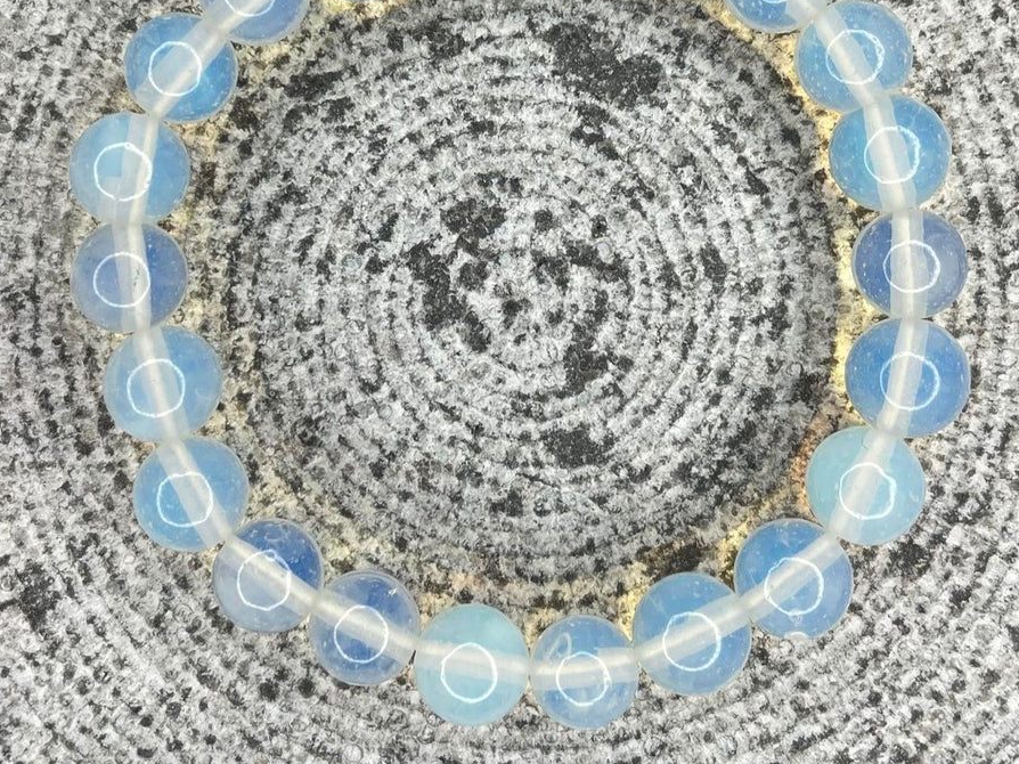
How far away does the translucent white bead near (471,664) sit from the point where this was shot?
119 millimeters

